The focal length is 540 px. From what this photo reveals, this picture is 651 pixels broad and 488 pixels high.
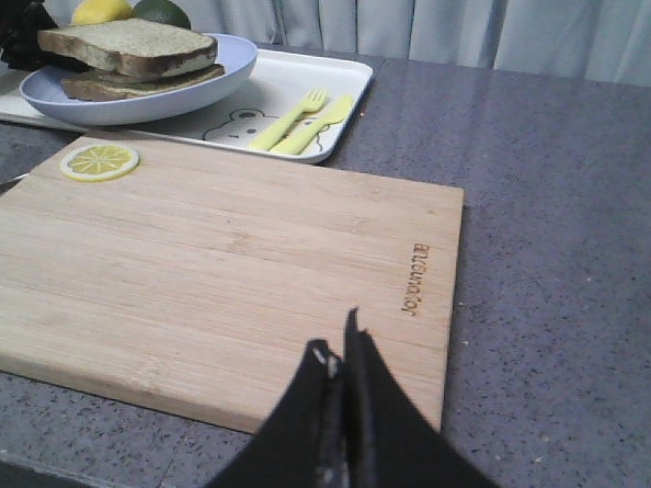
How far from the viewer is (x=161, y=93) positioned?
0.472 metres

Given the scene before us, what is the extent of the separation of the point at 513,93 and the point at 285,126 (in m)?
0.300

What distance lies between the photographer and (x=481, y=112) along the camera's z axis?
1.968ft

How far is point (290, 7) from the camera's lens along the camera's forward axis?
0.736 meters

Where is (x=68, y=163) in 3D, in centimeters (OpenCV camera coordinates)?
(-20.1, -6.3, 42.6)

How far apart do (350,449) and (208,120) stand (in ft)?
1.631

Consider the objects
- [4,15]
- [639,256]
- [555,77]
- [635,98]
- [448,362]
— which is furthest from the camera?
[555,77]

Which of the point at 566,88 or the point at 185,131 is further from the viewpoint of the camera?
the point at 566,88

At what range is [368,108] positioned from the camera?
1.957 feet

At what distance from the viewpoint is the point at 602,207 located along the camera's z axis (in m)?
0.446

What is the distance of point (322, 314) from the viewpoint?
30.9cm

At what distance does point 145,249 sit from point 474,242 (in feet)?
0.759

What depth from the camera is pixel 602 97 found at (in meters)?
0.647

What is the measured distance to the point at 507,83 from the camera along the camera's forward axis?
0.673 meters

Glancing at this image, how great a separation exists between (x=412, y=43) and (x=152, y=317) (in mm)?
568

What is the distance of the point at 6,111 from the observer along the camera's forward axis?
52.5 cm

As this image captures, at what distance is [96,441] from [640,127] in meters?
0.591

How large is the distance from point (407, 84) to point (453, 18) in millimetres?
128

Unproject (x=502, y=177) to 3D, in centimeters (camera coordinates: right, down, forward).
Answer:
(15.8, -6.0, 48.1)

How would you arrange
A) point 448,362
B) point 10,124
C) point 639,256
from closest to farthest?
point 448,362, point 639,256, point 10,124

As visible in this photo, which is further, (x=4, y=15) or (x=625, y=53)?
(x=625, y=53)

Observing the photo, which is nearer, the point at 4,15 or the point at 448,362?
the point at 448,362

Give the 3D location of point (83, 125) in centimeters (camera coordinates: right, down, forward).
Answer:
(-21.7, -10.7, 48.9)
